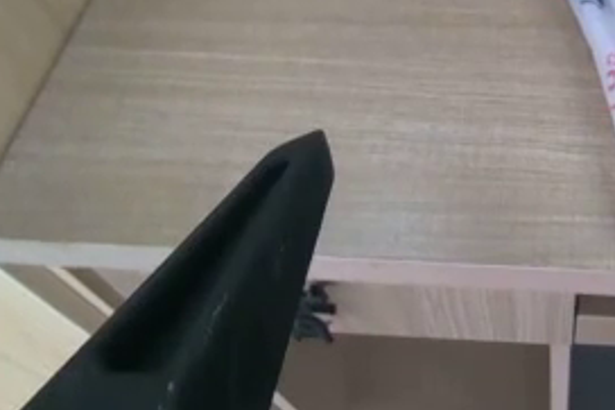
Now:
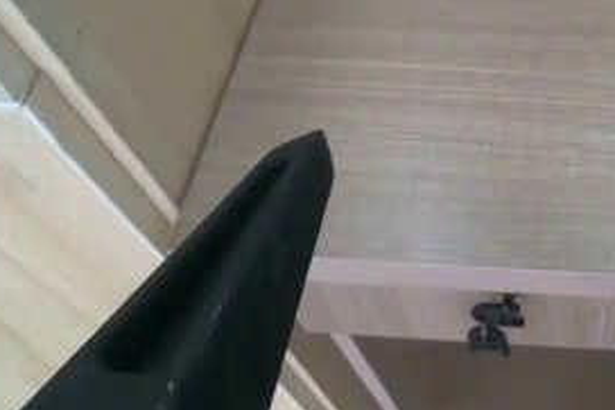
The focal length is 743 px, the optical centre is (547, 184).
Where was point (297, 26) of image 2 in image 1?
[126, 17]
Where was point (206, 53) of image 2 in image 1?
[19, 44]
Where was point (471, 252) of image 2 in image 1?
hidden
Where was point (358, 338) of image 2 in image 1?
hidden
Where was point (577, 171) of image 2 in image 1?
[380, 158]
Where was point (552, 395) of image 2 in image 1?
[465, 388]
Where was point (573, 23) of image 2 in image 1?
[401, 14]
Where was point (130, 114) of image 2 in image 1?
out of view
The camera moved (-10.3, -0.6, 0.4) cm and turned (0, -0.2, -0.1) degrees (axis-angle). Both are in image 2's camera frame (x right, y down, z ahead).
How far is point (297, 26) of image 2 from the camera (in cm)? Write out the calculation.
Same point in image 1: (126, 17)
Lens distortion: small
With the camera's turn undone = (126, 17) rotated by (0, 0.2, 0.1) degrees = (130, 17)
Disparity in x = 130 - 297 = -167 px
Pixels from centre = 130 - 547 = -417 px
Depth = (focal length × move right - pixels from centre × move ahead) / disparity = (743 × (-10.3) - (-417) × 0.4) / (-167) = (-7652.9 - (-166.8)) / (-167) = -7486.1 / (-167) = 44.8 cm
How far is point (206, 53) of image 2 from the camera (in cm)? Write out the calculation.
Same point in image 1: (19, 44)
Lens distortion: too large to triangulate
Depth by eye ≈ 39.8 cm
